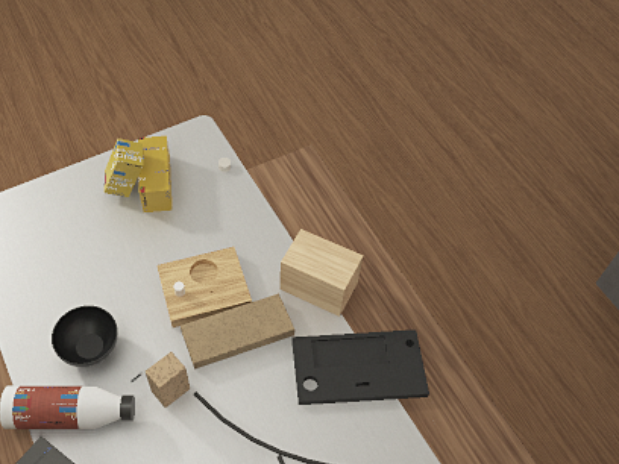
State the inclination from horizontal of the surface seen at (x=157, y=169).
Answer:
~0°.
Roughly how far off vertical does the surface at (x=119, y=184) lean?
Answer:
~1°.
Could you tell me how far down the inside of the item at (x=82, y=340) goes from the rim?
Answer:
~3 centimetres.
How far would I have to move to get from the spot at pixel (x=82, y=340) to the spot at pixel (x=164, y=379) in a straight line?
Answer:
~16 centimetres.
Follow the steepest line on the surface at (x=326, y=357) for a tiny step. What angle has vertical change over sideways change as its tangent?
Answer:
~0°.
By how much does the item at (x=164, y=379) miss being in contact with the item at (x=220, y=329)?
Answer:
~2 centimetres.
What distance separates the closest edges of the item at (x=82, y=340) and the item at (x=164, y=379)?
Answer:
~6 centimetres.
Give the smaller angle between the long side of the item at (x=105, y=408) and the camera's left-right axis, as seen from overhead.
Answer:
~2°.
